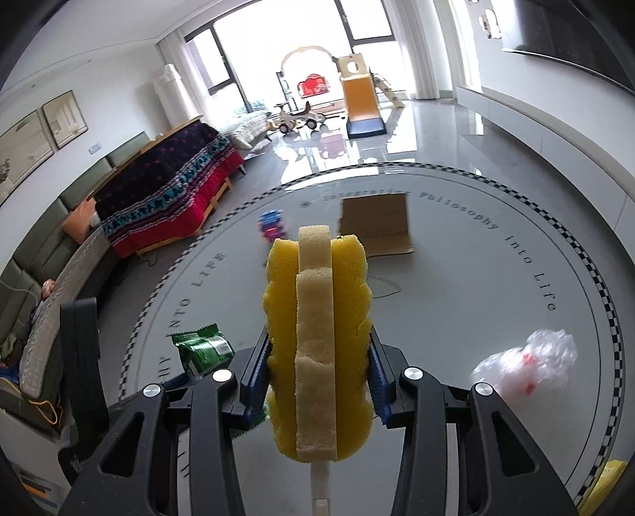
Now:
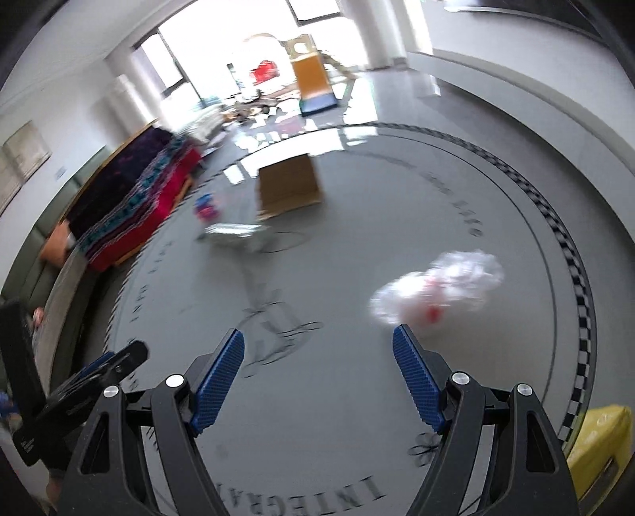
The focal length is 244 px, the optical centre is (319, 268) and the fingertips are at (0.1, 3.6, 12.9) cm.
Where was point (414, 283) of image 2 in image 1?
[516, 359]
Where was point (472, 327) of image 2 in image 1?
[553, 401]
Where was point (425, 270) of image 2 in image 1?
[524, 346]
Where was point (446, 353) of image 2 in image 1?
[531, 423]
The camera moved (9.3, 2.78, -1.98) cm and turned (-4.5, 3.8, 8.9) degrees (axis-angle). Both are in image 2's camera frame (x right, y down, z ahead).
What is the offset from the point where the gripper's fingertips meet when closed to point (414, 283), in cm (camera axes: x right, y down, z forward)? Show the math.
Same point in image 1: (516, 359)
Lens distortion: too large to triangulate
Estimated depth ≈ 21.3 cm
Right of the camera ≈ 8.7 cm
Down from the camera ≈ 1.3 cm
Offset = (right, down, depth) - fingertips = (8.7, 1.3, 21.3) - (0.1, 3.6, 12.9) = (8.6, -2.3, 8.4) cm
Between the fingers? no
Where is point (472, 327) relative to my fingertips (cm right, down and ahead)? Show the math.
Same point in image 1: (553, 401)
Lens distortion: too large to triangulate
Estimated depth ≈ 17.8 cm
Right of the camera ≈ 13.2 cm
Down from the camera ≈ 5.1 cm
Offset = (right, down, depth) - fingertips = (13.2, 5.1, 17.8) - (0.1, 3.6, 12.9) = (13.1, 1.5, 4.9) cm
Between the fingers? no
